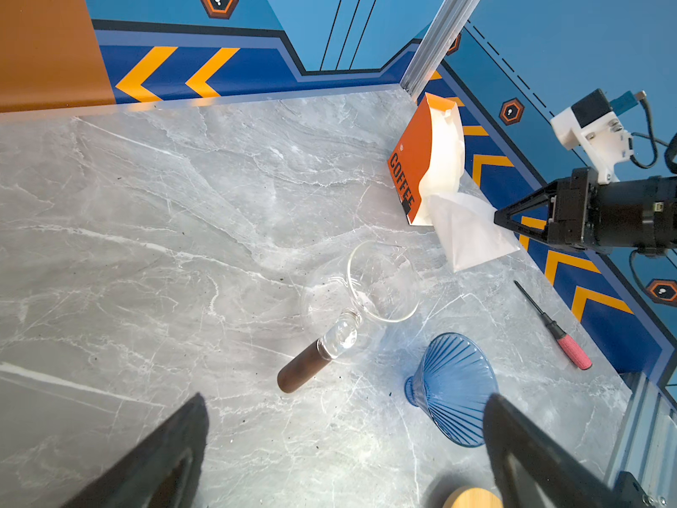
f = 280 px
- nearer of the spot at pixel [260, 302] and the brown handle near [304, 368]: the brown handle near [304, 368]
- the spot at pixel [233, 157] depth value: 0.39 m
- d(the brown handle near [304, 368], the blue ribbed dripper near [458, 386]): 0.17 m
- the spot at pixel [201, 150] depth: 0.38 m
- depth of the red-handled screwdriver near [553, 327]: 0.47 m
